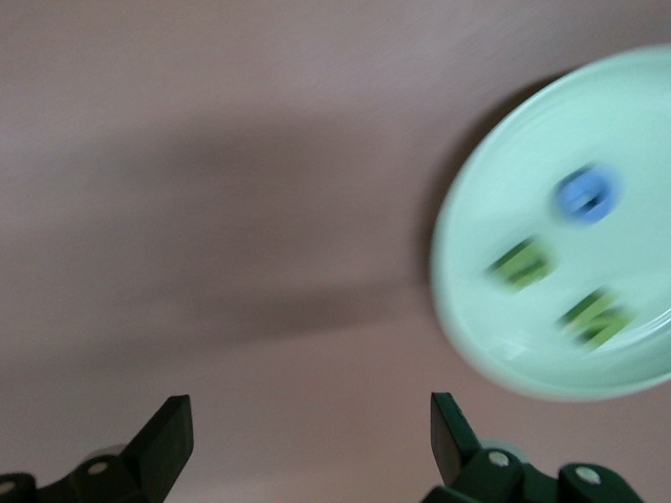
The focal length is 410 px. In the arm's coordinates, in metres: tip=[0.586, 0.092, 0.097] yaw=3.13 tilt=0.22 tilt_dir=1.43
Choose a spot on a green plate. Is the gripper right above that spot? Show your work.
Green plate: at (472, 304)
Where the gripper would land: (323, 295)
Error right in the picture ≈ 0.091 m
Error up in the picture ≈ -0.001 m
Picture right, in the arm's axes = (cos(yaw), sin(yaw)) = (cos(3.13), sin(3.13)) = (-1.000, 0.012)
Picture up, in the arm's axes = (-sin(yaw), cos(yaw)) = (-0.012, -1.000)
Move = error right * picture right + error up * picture up = 0.091 * (-1.000, 0.012) + (-0.001) * (-0.012, -1.000) = (-0.091, 0.002) m
Goal = tip + move = (0.586, 0.092) + (-0.091, 0.002) = (0.495, 0.094) m
Length of the move = sqrt((-0.091)^2 + 0.002^2) = 0.091 m
Lined up (within 0.02 m)? 0.091 >= 0.02, so no
